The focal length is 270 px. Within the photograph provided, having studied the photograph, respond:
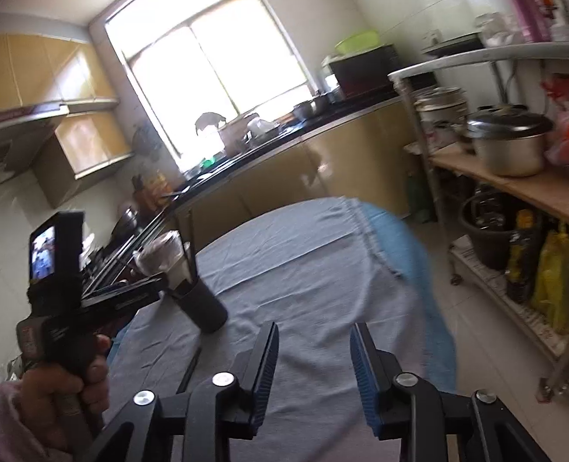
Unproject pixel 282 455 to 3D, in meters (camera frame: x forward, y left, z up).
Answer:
(0.226, 0.010, -0.251)

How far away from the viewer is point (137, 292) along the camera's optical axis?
20.2cm

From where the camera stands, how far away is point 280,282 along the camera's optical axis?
53.7 centimetres

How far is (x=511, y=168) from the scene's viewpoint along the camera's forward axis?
1.384 feet

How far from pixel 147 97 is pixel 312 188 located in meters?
1.521

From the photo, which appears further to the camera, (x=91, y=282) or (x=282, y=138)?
(x=282, y=138)

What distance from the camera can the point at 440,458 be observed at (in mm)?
37

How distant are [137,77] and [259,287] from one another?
2.072m

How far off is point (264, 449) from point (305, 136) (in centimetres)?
131.4

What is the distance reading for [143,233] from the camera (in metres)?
1.173

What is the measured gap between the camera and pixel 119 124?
170.1 cm

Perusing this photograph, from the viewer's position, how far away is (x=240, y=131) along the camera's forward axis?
1.779m

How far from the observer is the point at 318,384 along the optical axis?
0.967 feet

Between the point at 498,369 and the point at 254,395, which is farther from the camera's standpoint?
the point at 498,369

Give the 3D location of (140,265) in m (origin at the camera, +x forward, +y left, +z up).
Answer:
(0.750, 0.451, -0.096)

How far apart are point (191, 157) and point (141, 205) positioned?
522mm

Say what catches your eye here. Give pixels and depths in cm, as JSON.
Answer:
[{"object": "metal shelf rack", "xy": [526, 194], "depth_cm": 37.4}, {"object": "cup", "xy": [204, 304], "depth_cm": 48.8}, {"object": "loose chopstick", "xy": [189, 370], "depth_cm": 43.5}]

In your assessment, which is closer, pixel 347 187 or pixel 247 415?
pixel 247 415
